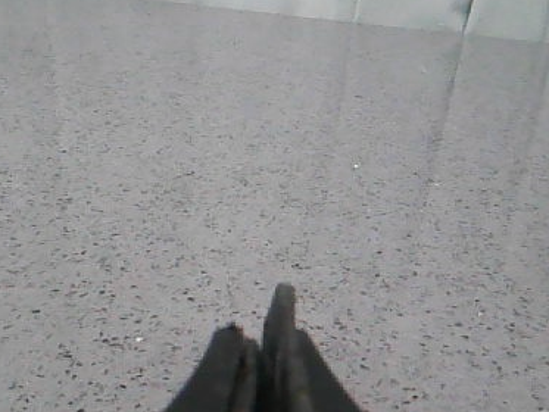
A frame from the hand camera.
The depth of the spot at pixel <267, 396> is 4 inches.
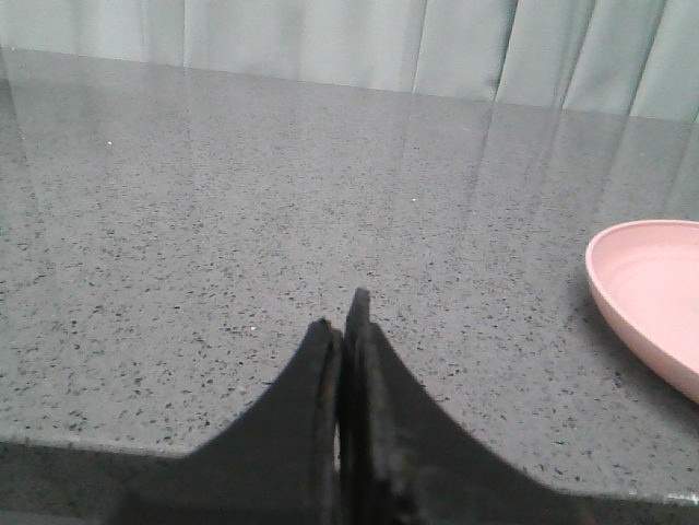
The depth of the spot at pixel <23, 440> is 7 inches.
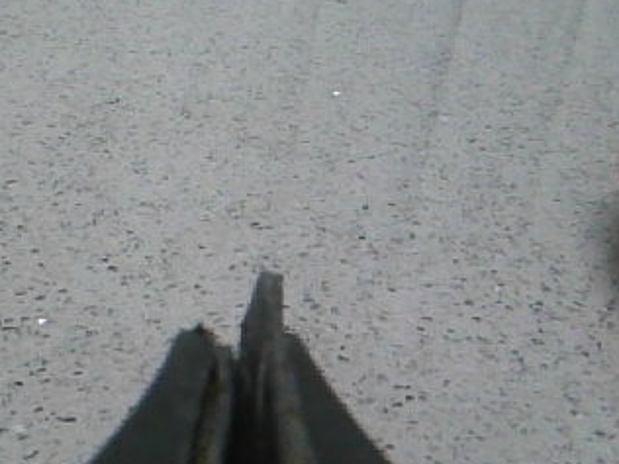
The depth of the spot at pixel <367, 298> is 11 inches.
